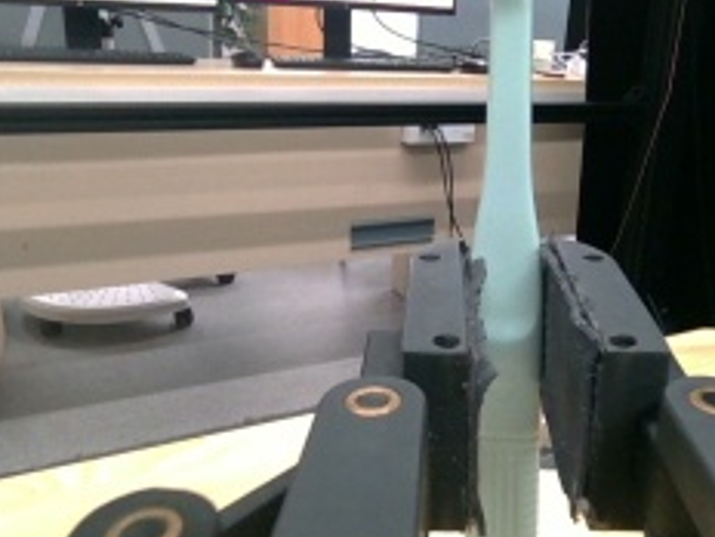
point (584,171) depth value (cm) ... 148.1
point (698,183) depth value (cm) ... 140.4
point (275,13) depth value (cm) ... 187.4
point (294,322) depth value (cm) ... 211.6
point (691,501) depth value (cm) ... 6.3
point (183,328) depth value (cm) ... 208.0
